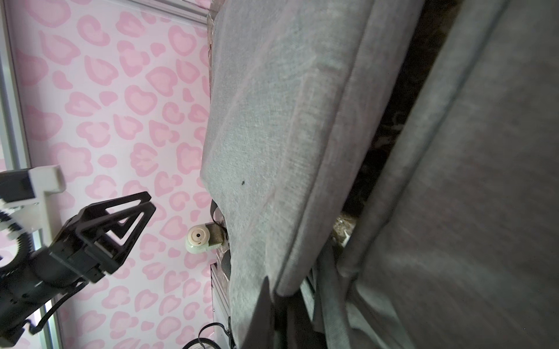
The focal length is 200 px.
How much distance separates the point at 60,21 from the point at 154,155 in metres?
0.319

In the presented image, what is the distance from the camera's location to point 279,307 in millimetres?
73

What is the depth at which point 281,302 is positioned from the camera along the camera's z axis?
74 mm

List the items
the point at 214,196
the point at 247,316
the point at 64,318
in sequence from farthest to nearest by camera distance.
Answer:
the point at 64,318 > the point at 214,196 > the point at 247,316

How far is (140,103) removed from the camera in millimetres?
527

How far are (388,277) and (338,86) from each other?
0.077 metres

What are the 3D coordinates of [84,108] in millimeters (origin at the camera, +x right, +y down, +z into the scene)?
(-466, -149, 472)

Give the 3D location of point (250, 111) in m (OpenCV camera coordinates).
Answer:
(-0.019, -0.042, 0.137)

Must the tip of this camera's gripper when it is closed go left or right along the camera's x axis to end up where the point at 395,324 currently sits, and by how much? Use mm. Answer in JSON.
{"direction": "right", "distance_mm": 51}

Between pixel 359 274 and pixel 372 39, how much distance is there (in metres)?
0.096

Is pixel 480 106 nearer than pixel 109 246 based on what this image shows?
Yes

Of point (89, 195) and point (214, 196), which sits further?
point (89, 195)

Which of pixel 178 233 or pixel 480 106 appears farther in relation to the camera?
pixel 178 233

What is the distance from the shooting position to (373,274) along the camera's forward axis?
3.57 inches

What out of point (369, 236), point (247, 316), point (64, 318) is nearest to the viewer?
point (369, 236)

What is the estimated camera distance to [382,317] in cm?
9.1

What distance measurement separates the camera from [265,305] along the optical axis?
0.240 feet

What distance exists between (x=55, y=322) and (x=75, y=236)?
0.478 m

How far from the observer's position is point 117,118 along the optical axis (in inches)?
19.96

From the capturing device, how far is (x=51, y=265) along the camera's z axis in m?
0.231

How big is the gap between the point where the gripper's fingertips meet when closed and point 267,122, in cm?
8.3

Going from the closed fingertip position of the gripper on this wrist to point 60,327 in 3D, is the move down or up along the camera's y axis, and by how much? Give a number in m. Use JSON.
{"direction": "down", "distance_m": 0.311}

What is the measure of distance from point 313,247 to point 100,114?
64.0 centimetres

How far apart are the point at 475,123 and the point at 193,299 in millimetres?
822

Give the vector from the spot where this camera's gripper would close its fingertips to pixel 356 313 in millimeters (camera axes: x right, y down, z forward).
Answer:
(42, 19, 10)

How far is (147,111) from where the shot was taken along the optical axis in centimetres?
53.7

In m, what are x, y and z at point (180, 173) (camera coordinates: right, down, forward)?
(-0.299, -0.005, 0.602)
